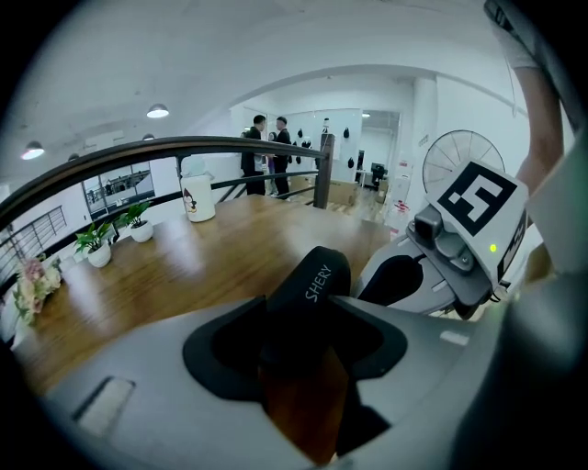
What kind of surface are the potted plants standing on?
They are standing on a shiny brown wooden tabletop.

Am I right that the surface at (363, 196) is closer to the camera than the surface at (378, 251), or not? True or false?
False

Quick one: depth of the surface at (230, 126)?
That's 228cm.

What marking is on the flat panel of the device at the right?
A black-and-white square marker pattern

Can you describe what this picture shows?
A wide-angle view from a gripper shows a wooden table with small potted plants, flowers and a white container, with another gripper device at the right and two people standing in the bright room behind.

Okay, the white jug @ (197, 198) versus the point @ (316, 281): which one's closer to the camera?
That's the point @ (316, 281).

